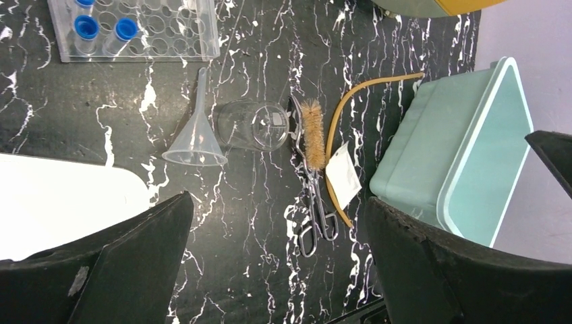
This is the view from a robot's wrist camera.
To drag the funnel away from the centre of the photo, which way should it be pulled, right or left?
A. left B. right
A
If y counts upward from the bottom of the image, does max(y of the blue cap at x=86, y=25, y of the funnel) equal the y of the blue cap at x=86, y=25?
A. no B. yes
B
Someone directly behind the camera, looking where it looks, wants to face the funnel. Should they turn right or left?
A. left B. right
A
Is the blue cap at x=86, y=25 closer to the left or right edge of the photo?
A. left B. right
A
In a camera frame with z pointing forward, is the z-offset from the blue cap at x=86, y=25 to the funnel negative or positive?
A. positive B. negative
A
